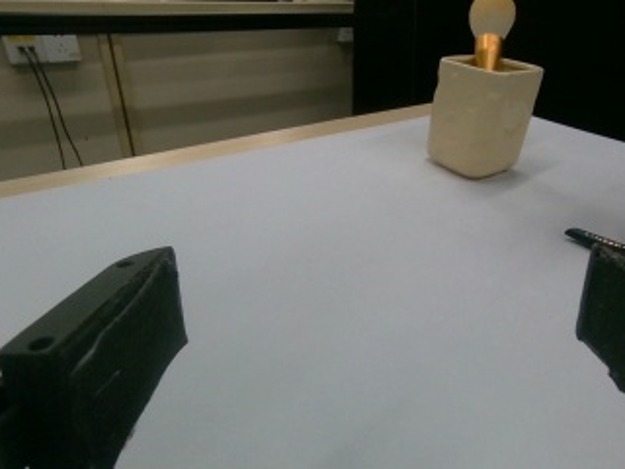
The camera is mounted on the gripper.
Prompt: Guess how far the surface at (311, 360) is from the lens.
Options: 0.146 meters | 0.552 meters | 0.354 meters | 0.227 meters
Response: 0.227 meters

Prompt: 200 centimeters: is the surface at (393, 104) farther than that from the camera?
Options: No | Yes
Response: No

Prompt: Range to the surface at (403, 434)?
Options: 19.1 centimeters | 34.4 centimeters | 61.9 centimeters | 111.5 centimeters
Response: 19.1 centimeters

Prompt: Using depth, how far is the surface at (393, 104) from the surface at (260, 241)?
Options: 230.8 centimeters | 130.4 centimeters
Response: 130.4 centimeters

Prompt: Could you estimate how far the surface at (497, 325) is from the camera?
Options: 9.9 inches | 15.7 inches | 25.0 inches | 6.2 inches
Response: 9.9 inches

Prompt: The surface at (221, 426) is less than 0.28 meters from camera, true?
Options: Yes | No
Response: Yes

